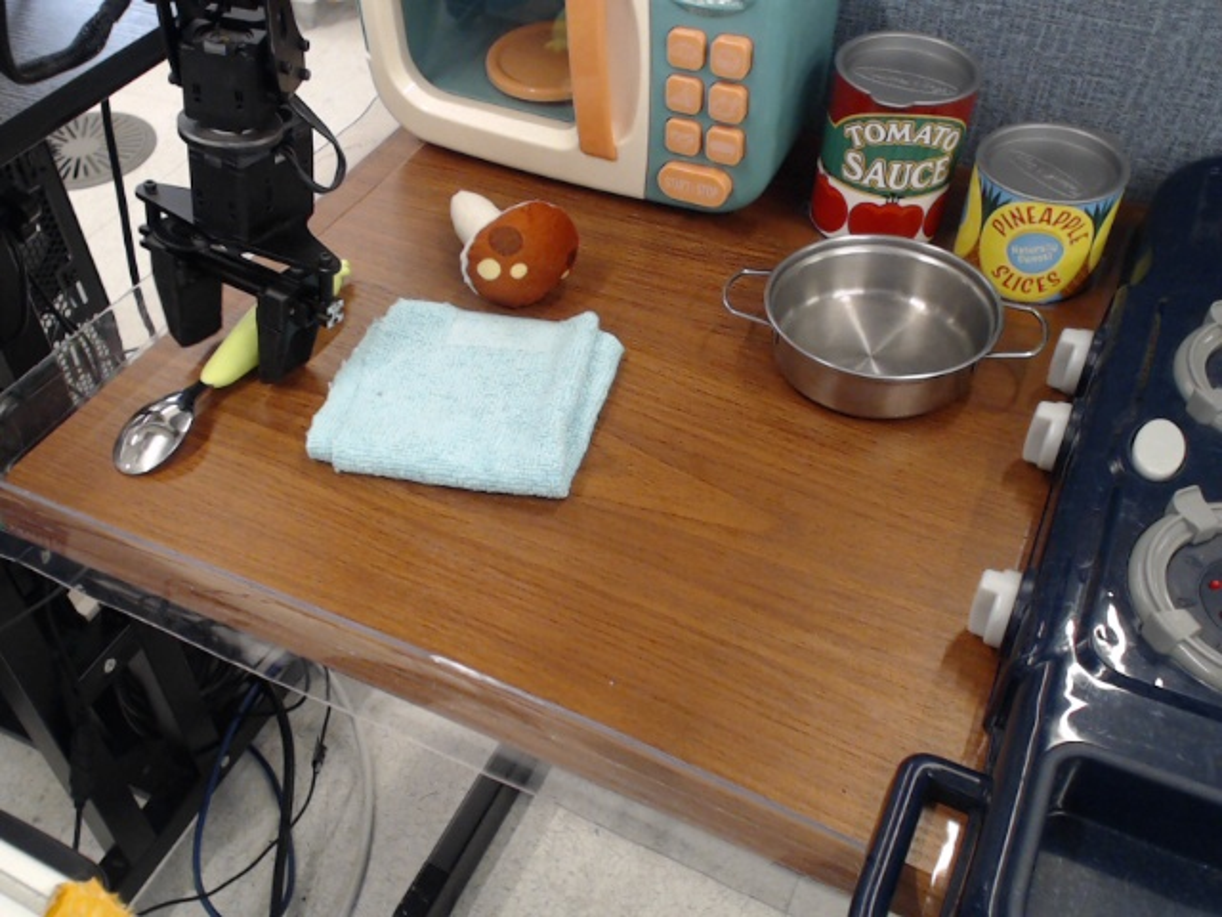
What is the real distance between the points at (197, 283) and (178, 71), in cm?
10.1
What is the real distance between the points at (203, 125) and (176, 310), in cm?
9.4
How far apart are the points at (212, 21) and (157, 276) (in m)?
0.114
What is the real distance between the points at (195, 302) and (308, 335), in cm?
5.4
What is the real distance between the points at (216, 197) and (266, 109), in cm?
4.1
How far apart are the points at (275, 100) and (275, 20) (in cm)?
3.7
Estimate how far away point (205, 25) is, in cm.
44.2
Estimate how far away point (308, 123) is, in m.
0.481
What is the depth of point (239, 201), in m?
0.464
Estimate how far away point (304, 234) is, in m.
0.487
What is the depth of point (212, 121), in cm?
44.8
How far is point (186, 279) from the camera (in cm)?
50.7
